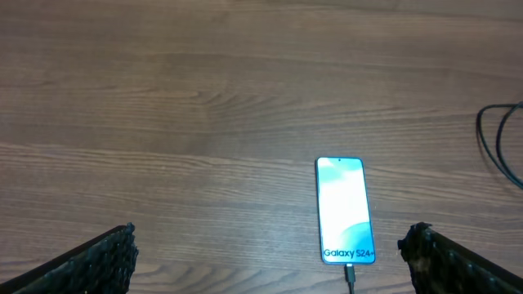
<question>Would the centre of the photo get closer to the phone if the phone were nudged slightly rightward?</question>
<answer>no</answer>
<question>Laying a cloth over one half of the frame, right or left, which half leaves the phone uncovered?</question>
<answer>left</answer>
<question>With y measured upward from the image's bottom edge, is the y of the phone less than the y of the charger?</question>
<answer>no</answer>
